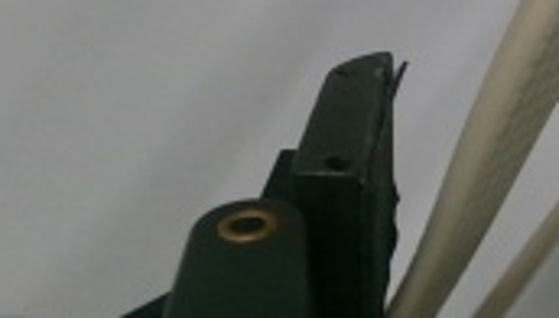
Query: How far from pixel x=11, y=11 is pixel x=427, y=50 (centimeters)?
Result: That's roughly 12.2 centimeters.
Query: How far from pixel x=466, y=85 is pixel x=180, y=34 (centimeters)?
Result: That's roughly 8.3 centimeters.
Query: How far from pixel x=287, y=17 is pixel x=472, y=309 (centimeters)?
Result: That's roughly 9.5 centimeters.
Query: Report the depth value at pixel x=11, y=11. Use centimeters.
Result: Maybe 22.1 centimeters.
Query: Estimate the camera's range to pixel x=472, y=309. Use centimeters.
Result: That's 17.0 centimeters.
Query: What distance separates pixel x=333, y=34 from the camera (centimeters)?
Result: Pixel x=333, y=34 sits about 19.9 centimeters away.
